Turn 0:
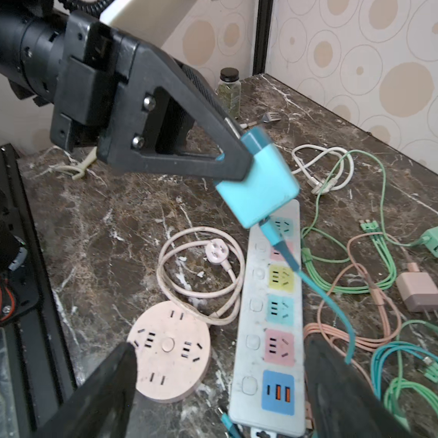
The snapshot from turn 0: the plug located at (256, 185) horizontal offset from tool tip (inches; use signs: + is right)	0.9
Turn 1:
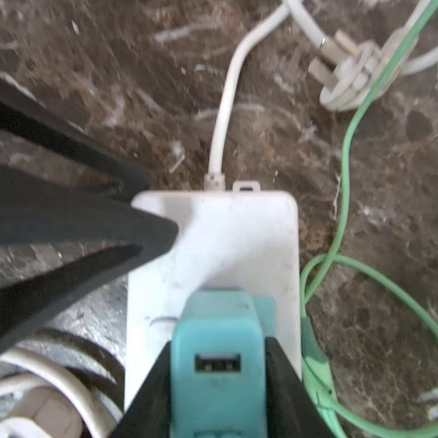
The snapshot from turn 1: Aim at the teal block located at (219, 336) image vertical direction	up
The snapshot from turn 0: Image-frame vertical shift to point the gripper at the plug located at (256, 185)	up
